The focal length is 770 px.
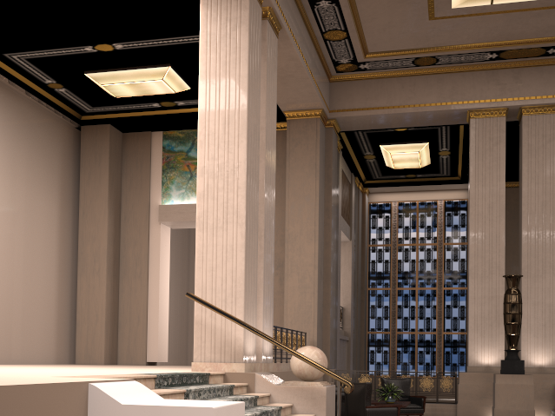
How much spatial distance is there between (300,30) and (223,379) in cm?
667

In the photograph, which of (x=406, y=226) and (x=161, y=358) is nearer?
(x=161, y=358)

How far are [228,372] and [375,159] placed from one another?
39.0 feet

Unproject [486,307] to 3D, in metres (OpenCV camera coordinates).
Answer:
(4.25, 2.03, 15.60)

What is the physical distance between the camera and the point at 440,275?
75.9 feet

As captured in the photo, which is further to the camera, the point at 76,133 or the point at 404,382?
the point at 76,133

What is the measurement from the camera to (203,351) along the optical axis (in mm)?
10079

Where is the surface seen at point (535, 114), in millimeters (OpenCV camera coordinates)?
(5197, -1843, 16180)

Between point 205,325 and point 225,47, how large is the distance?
3.78m

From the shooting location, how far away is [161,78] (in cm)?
1470

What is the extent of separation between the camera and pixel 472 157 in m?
16.3

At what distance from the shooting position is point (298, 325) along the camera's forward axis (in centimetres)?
1565

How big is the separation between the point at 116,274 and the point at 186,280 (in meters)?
7.39

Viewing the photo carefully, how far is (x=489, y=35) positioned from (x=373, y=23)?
228 centimetres

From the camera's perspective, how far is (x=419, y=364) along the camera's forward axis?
2276cm

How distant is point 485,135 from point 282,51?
5.16 m

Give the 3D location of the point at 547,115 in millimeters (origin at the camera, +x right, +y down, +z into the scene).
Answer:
(5422, -1818, 16125)

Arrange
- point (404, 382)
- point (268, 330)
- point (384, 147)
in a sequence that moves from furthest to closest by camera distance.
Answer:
point (384, 147) → point (404, 382) → point (268, 330)

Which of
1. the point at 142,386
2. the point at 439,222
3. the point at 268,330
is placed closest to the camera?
the point at 142,386

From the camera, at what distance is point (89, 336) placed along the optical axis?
16.6 metres

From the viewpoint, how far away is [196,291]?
10265 millimetres

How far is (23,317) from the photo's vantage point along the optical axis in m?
15.1
